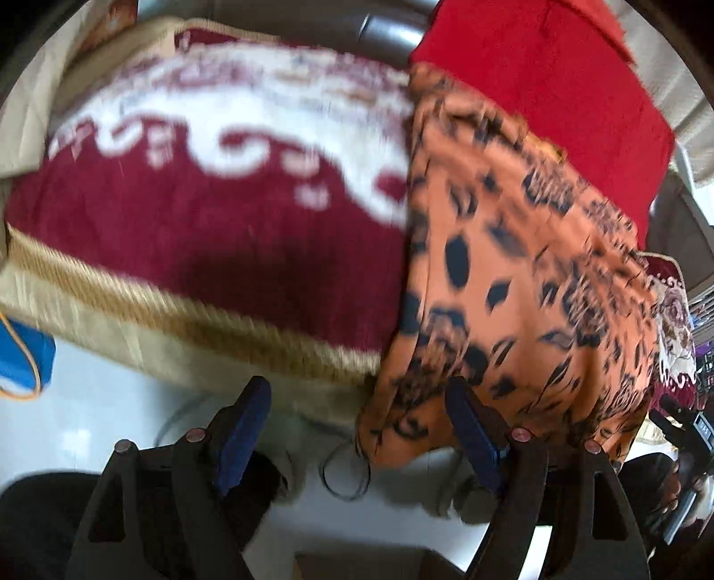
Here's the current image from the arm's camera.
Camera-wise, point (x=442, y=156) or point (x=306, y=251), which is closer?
point (x=306, y=251)
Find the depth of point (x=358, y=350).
111 mm
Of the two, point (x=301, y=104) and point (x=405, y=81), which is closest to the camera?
point (x=301, y=104)
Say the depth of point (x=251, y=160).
114 mm
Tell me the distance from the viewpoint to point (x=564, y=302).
128 mm
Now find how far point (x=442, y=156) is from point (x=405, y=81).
204 mm
